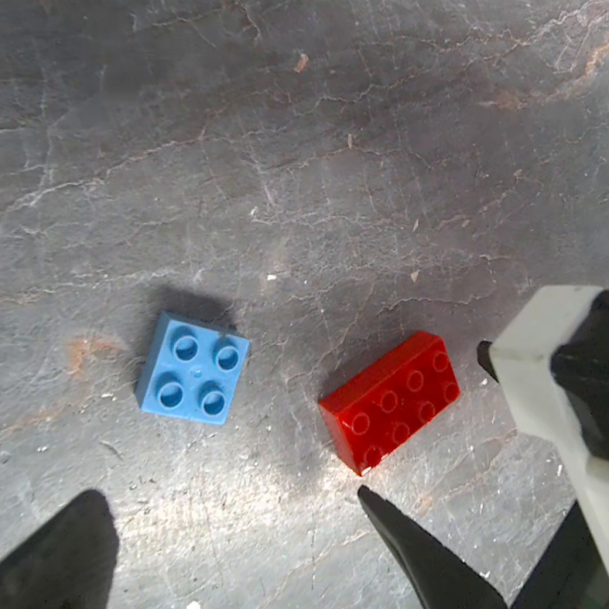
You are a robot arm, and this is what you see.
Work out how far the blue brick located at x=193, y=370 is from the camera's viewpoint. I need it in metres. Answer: 0.193 metres
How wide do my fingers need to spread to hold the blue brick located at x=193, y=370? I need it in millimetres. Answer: 34 millimetres
